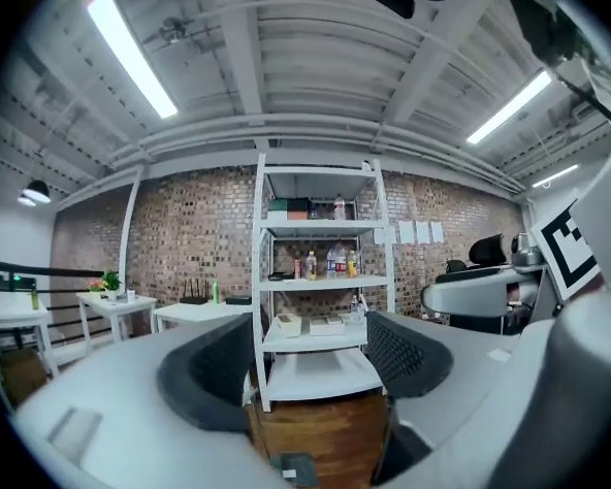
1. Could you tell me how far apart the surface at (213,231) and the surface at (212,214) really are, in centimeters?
21.4 cm
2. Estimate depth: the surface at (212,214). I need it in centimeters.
167.5 cm
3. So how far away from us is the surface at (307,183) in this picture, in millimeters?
1339 mm
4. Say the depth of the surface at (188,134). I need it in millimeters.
1567 mm
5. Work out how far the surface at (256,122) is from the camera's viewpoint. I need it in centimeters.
138.7 cm
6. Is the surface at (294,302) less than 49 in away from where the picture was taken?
no
